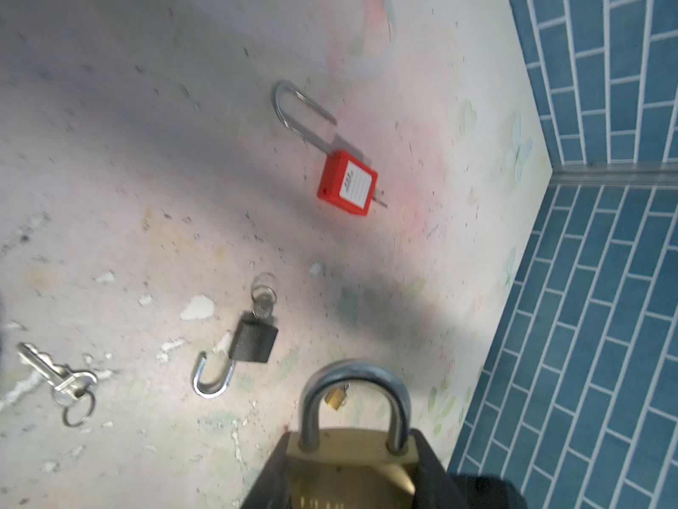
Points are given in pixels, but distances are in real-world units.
**Question:** Distance from pixel column 479, row 347 to pixel column 675, row 359?
**Answer:** 318 mm

**Question:** Give an estimate of the distance between pixel column 405, row 318 and pixel column 78, row 378.
**Answer:** 317 mm

**Question:** So how far away from us is pixel column 449, row 341 in this picture?
**Answer:** 471 mm

**Question:** How much distance separates the camera from pixel column 136, row 126?
**Answer:** 169 mm

**Question:** Which is closer to the camera if you compare pixel column 479, row 347 and pixel column 405, row 318?
**Answer:** pixel column 405, row 318

**Question:** distance camera pixel column 239, row 350
**Answer:** 216 mm

**Question:** Answer this for the image: pixel column 78, row 378 closer to the camera than pixel column 675, row 359?
**Answer:** yep

